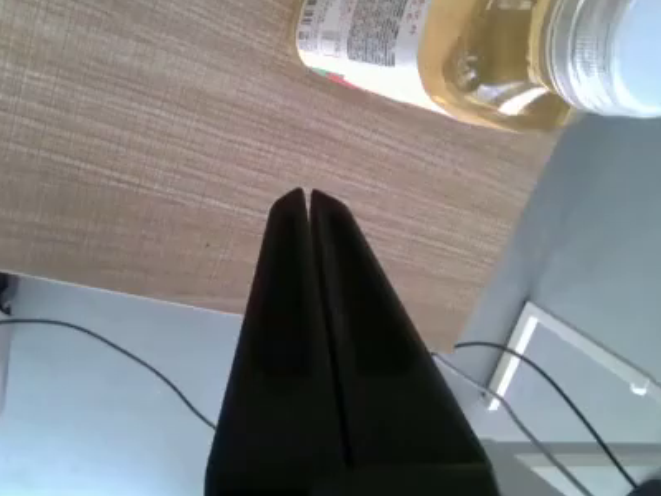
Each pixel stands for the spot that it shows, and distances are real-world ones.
The distance separating the point at (653, 329) and the point at (2, 45) is roughly 192 cm.
The range from the camera to the point at (256, 222) is 31 cm.
The segment joining the point at (432, 0) and the point at (256, 222) has a length of 17 cm.
Taking depth into account, the point at (118, 458) and the point at (407, 285) are 116 cm apart.
